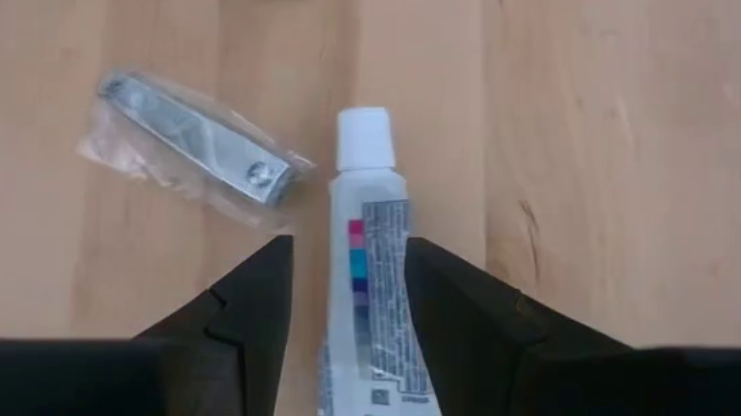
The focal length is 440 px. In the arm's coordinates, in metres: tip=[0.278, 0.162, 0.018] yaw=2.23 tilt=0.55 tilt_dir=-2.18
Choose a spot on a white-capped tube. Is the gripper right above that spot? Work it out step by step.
White-capped tube: at (369, 275)
Where the gripper would land: (362, 253)
Error right in the image ≈ 0.002 m
Error up in the image ≈ -0.006 m
Image right, in the arm's axes = (cos(yaw), sin(yaw)) = (cos(2.23), sin(2.23)) = (-0.612, 0.790)
Image up, in the arm's axes = (-sin(yaw), cos(yaw)) = (-0.790, -0.612)
Move = error right · image right + error up · image up = 0.002 · (-0.612, 0.790) + (-0.006) · (-0.790, -0.612) = (0.004, 0.005) m
Goal = tip + move = (0.278, 0.162) + (0.004, 0.005) = (0.282, 0.167) m
Length of the move = √(0.004² + 0.005²) = 0.006 m
Lined up (within 0.02 m)? 0.006 < 0.02, so yes
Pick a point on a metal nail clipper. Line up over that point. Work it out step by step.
Metal nail clipper: at (198, 147)
Where the gripper would land: (362, 253)
Error right in the image ≈ -0.052 m
Error up in the image ≈ 0.033 m
Image right, in the arm's axes = (cos(yaw), sin(yaw)) = (cos(2.23), sin(2.23)) = (-0.612, 0.790)
Image up, in the arm's axes = (-sin(yaw), cos(yaw)) = (-0.790, -0.612)
Move = error right · image right + error up · image up = -0.052 · (-0.612, 0.790) + 0.033 · (-0.790, -0.612) = (0.006, -0.061) m
Goal = tip + move = (0.278, 0.162) + (0.006, -0.061) = (0.284, 0.101) m
Length of the move = √(0.006² + (-0.061)²) = 0.061 m
Lined up to begin with (within 0.02 m)? 0.061 ≥ 0.02, so no
